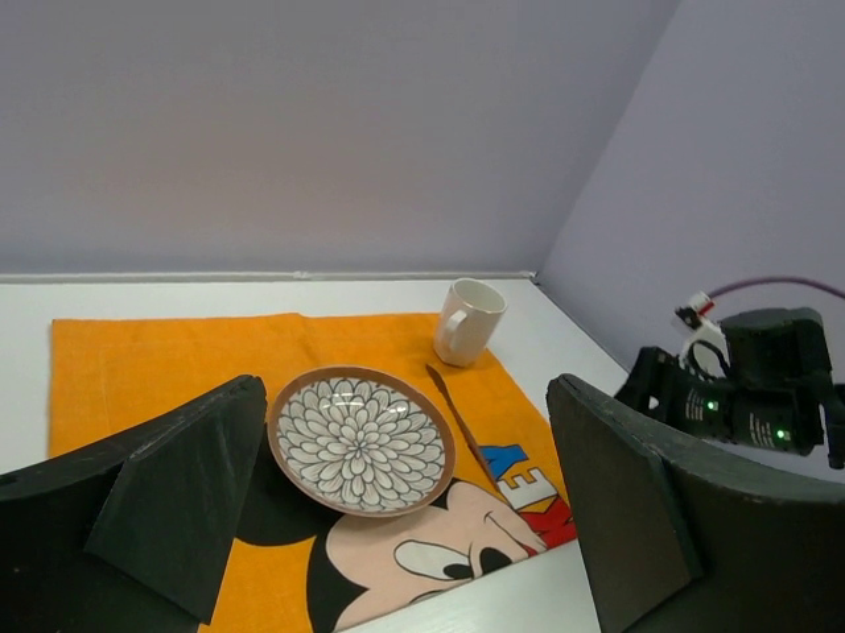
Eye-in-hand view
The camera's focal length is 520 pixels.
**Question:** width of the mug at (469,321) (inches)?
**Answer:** I'd put it at 3.0 inches.

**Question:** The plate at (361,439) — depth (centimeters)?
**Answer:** About 57.6 centimeters.

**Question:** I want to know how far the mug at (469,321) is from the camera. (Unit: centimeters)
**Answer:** Around 69.8 centimeters.

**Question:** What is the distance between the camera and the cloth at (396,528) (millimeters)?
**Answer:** Estimated at 508 millimeters.

